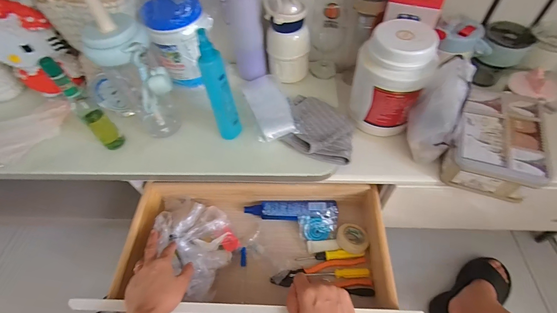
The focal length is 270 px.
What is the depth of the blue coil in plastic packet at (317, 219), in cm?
59.4
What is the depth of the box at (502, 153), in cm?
48.1
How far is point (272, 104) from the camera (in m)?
0.551
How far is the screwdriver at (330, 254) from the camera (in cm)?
56.8
